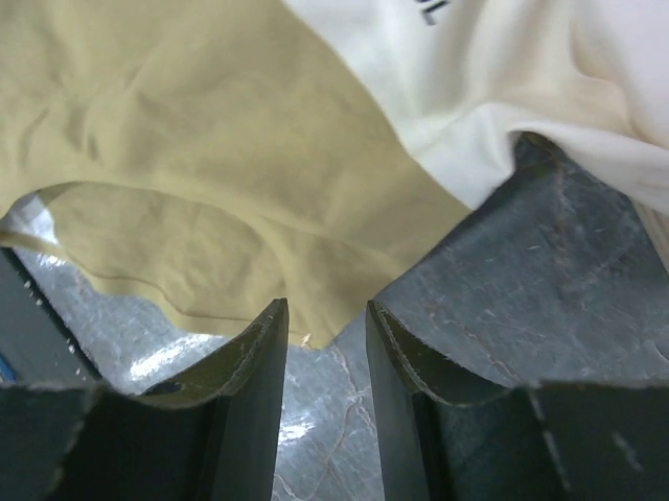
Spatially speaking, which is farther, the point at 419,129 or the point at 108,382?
the point at 108,382

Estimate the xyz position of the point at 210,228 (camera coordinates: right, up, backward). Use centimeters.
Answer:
(-5.5, 1.1, -18.5)

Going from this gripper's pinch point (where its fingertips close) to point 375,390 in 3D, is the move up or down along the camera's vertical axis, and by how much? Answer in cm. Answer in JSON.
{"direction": "down", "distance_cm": 2.1}

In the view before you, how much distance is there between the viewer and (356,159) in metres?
0.158

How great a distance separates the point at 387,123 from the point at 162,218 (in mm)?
112

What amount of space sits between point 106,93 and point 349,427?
0.627 feet

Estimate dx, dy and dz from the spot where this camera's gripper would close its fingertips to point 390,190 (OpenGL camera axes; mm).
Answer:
(24, 44, -9)

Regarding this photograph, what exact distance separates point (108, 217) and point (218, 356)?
14.2cm

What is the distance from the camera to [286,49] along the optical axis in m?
0.152

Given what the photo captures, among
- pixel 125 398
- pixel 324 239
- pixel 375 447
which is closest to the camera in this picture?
pixel 125 398

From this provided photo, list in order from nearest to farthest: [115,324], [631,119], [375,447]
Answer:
[631,119] → [375,447] → [115,324]

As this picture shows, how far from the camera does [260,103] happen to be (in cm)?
16.1

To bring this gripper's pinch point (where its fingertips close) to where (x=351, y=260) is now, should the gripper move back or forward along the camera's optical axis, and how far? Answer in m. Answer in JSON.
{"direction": "forward", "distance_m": 0.023}

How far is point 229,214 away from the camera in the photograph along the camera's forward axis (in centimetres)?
18.1

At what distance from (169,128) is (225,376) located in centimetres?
13.2

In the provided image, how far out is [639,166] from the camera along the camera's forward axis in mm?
92

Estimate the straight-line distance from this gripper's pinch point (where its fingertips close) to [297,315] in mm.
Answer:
41

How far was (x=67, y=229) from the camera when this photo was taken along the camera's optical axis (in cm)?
20.9

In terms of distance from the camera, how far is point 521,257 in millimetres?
153

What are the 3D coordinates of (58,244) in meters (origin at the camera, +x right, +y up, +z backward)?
(-0.145, 0.004, -0.214)

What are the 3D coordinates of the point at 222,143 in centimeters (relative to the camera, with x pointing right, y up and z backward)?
(-4.6, 4.5, -17.1)

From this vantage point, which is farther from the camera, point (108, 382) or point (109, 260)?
point (108, 382)

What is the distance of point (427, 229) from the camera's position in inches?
6.27

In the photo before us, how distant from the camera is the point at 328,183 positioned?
16.4 centimetres

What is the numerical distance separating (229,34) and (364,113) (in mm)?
61

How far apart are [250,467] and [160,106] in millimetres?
152

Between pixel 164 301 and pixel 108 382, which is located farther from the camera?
pixel 108 382
